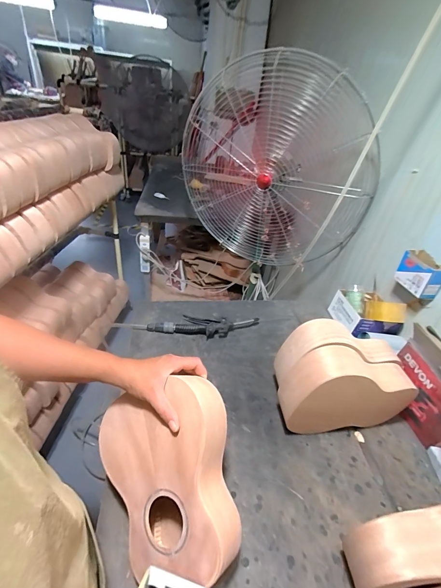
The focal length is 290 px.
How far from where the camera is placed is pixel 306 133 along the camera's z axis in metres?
0.976

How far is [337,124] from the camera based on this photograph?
0.938 meters

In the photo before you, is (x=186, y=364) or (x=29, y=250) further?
(x=29, y=250)

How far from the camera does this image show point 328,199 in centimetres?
103.4

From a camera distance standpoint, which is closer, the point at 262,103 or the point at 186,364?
the point at 186,364

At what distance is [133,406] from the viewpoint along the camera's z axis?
46.4 centimetres

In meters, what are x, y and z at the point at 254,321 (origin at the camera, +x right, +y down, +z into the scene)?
(0.101, 0.082, 0.862)

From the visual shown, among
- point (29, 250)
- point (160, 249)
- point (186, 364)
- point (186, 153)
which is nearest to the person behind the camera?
point (186, 364)

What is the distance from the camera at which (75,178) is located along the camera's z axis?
1069 millimetres

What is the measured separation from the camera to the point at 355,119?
917 millimetres

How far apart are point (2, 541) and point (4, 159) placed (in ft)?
3.026

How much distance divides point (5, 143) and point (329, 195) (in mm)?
1046

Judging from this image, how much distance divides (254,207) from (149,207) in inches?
27.18

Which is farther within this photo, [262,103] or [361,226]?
[361,226]

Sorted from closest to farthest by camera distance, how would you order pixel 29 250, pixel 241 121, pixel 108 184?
1. pixel 29 250
2. pixel 241 121
3. pixel 108 184

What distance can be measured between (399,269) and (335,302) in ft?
0.681

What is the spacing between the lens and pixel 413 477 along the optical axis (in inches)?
22.51

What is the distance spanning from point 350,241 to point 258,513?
0.944 m

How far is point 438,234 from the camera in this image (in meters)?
0.747

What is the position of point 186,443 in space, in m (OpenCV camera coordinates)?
(-0.049, 0.215, 0.413)

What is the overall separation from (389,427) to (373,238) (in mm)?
655

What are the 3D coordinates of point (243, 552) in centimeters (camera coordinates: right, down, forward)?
(3.6, 40.7, 45.4)

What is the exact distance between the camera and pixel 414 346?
0.664 metres
